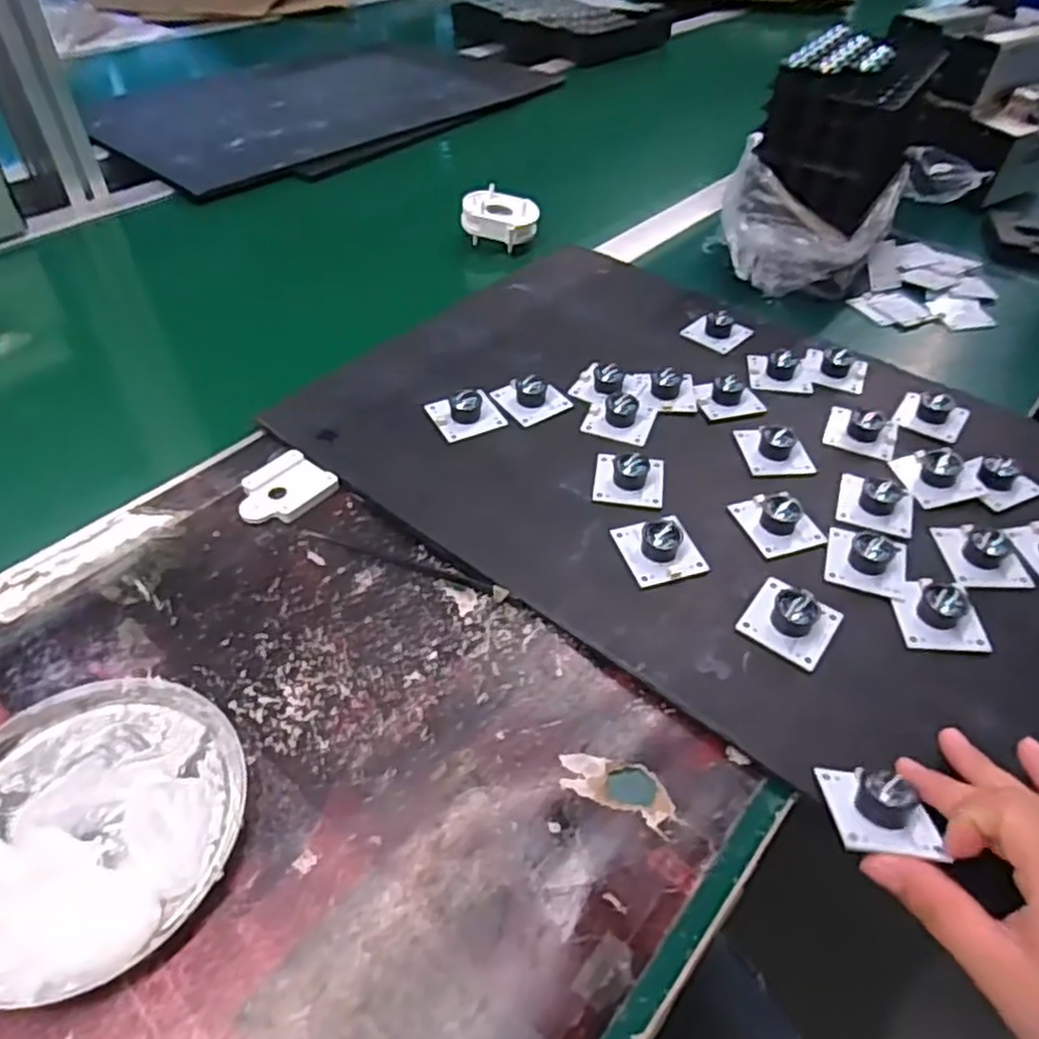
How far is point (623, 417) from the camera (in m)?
0.480
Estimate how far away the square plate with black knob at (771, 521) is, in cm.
42.6
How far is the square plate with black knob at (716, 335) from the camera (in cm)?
57.4
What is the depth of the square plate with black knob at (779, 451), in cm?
47.0
